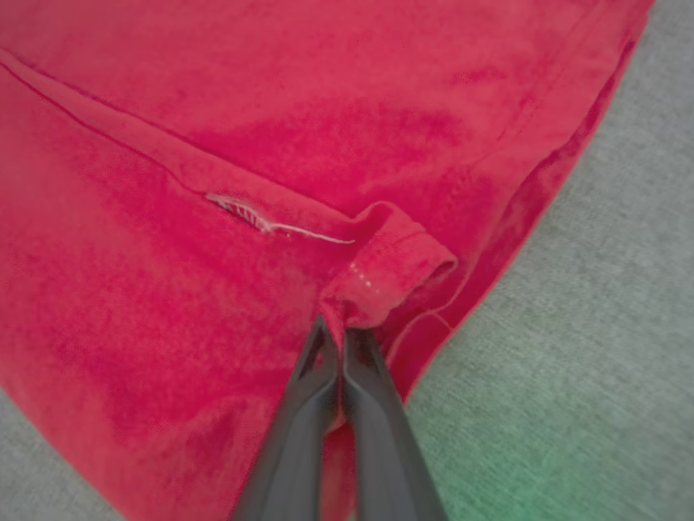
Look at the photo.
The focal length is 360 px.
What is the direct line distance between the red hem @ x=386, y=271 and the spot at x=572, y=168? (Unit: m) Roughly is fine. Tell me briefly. Best guess: 0.07 metres.
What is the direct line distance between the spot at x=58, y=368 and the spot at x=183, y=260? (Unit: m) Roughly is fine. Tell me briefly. Best guess: 0.05 metres.
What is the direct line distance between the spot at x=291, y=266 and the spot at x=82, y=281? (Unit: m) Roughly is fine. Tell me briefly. Best guess: 0.07 metres.
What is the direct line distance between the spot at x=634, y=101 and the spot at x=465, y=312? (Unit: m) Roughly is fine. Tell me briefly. Best guess: 0.09 metres.
